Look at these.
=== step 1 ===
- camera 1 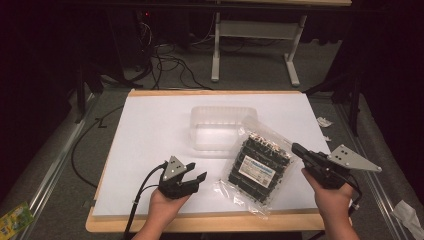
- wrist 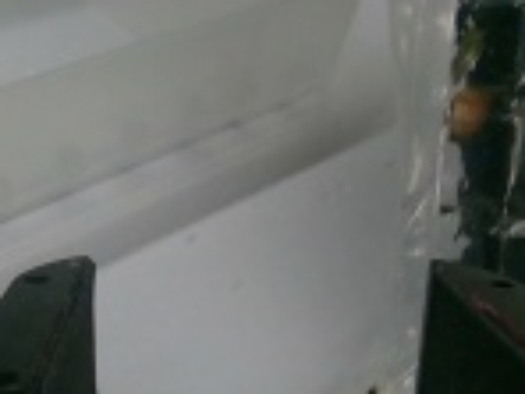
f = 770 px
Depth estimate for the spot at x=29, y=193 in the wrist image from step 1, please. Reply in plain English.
Along the camera's viewing axis, the spot at x=29, y=193 in the wrist image from step 1 is 23 cm out.
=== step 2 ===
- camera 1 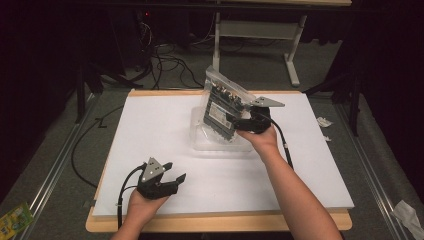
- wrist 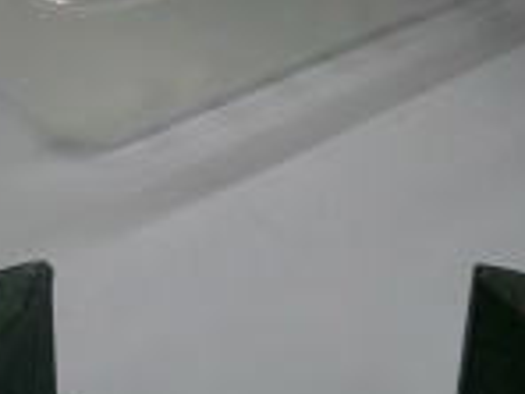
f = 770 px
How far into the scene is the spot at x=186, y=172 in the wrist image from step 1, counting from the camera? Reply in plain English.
The picture puts the spot at x=186, y=172 in the wrist image from step 1 at a depth of 26 cm.
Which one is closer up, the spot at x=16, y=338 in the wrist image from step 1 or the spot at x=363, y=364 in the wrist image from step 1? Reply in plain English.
The nearer to the camera, of the spot at x=16, y=338 in the wrist image from step 1 and the spot at x=363, y=364 in the wrist image from step 1, is the spot at x=16, y=338 in the wrist image from step 1.
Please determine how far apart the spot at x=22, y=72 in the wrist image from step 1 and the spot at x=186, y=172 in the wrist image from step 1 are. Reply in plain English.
Straight-line distance, the spot at x=22, y=72 in the wrist image from step 1 to the spot at x=186, y=172 in the wrist image from step 1: 8 cm.
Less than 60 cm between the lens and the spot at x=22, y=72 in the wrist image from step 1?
yep
